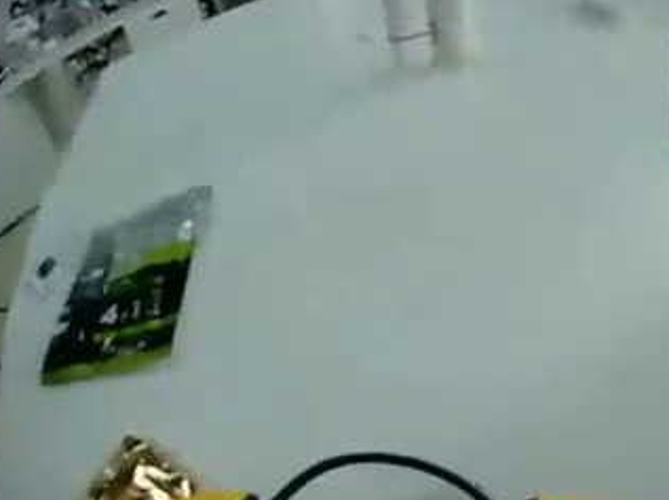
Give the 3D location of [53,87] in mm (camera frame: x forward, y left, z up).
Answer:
(2515, 1974, 1162)

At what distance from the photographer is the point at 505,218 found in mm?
241

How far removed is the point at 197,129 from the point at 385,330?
0.326 metres

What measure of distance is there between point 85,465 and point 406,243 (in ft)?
0.709

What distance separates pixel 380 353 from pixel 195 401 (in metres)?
0.095

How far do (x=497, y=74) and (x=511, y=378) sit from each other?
312 millimetres

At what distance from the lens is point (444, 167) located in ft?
0.945

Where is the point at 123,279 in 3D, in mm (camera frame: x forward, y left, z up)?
(287, 148, -17)

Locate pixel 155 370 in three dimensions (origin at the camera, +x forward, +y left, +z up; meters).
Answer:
(0.225, 0.100, -0.063)

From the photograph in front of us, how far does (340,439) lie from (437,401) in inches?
1.73

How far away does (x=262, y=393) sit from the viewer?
19.9cm

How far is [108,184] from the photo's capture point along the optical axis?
1.340 ft

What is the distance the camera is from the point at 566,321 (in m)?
0.185

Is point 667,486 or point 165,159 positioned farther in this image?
point 165,159

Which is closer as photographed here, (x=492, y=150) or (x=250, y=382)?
(x=250, y=382)

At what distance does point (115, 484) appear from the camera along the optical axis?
0.591ft

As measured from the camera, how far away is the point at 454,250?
23.3 cm

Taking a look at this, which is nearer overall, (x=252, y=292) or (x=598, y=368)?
(x=598, y=368)

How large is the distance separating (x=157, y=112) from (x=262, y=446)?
465 millimetres

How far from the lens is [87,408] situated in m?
0.218

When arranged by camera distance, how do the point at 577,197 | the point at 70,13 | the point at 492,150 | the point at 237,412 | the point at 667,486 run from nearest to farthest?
the point at 667,486 < the point at 237,412 < the point at 577,197 < the point at 492,150 < the point at 70,13

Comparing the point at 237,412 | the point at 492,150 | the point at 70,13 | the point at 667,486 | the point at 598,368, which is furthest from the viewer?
the point at 70,13

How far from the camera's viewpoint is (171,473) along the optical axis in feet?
0.586
